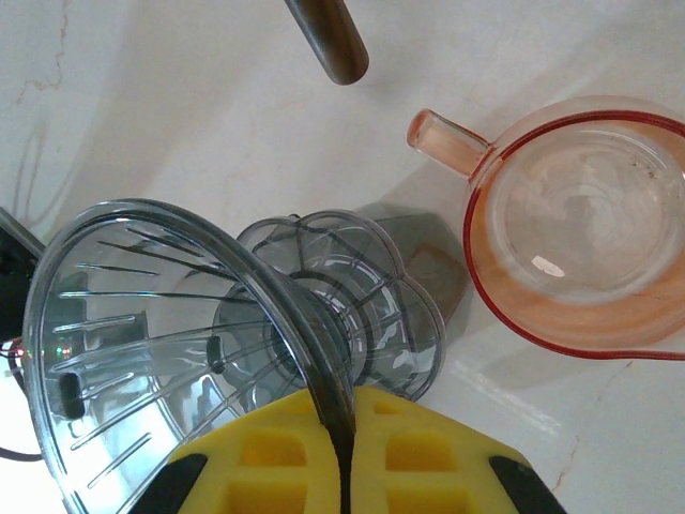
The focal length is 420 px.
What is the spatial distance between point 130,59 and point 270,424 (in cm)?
33.4

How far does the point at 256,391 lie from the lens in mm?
152

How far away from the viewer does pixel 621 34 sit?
18.0 centimetres

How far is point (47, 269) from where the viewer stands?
11.5 cm

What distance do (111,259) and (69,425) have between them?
5.6 cm

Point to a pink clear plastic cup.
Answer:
(599, 314)

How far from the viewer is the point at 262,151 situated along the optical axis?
0.897 ft

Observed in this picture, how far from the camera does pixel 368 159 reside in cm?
24.1

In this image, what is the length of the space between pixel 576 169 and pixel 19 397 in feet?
1.969

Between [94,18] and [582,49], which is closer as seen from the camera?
[582,49]

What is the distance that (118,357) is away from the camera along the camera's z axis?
13.9 centimetres

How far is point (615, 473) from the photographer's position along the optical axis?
209mm

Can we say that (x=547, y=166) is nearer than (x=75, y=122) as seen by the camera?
Yes

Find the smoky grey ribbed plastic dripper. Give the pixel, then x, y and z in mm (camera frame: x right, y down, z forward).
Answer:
[138, 310], at (-67, 18, 139)

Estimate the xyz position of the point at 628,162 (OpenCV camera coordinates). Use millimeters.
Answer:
(128, -42, 186)

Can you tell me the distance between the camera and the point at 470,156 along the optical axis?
15.1cm

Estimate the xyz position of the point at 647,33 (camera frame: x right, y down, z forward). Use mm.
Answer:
(129, -94, 176)

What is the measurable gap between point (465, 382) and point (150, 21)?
32.2 centimetres

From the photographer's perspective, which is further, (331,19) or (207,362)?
(331,19)
